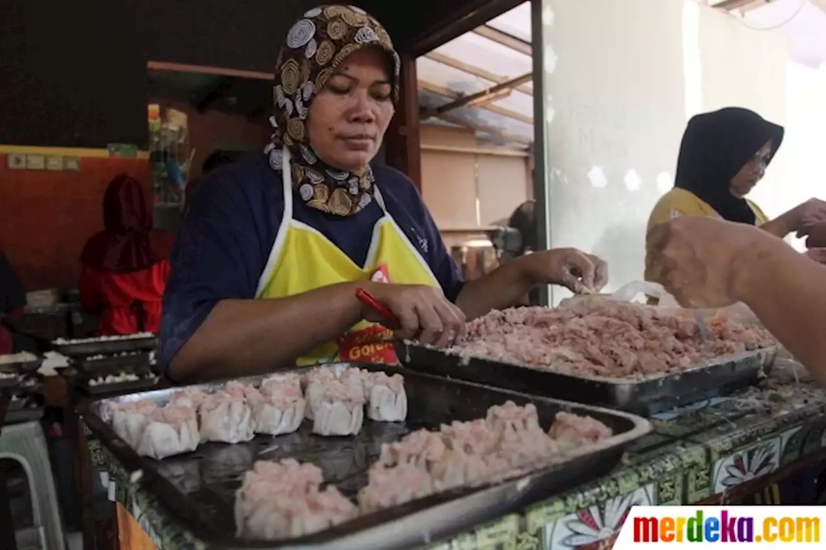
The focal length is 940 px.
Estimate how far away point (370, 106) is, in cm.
160.6
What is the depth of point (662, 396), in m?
1.11
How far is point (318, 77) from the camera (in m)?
1.57
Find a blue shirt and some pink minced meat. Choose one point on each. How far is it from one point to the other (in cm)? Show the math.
Blue shirt: at (252, 231), depth ≈ 151.9 cm
Pink minced meat: at (605, 339), depth ≈ 125.6 cm
Offset in the image plane ≈ 53.9 cm
Depth offset = 151.9 - 125.6 = 26.3 cm
Distance = √(offset in the image plane² + depth offset²) = √(53.9² + 26.3²) = 60.0 cm
